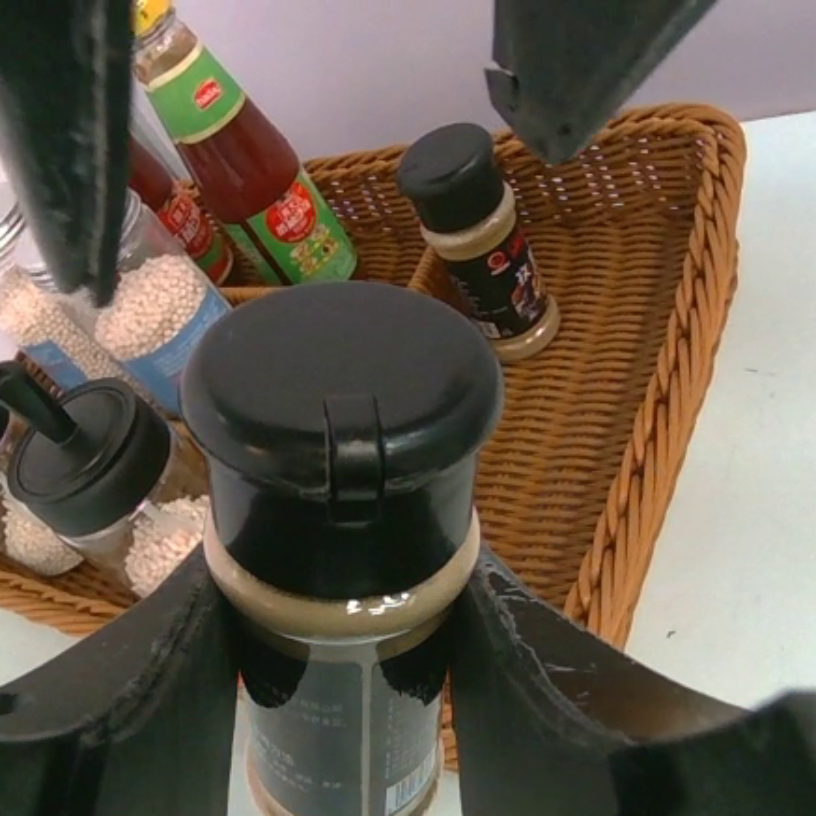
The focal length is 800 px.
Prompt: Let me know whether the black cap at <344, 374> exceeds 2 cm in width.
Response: Yes.

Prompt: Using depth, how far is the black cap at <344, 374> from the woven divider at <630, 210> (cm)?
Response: 34.1

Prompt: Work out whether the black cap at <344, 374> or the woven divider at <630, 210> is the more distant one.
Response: woven divider

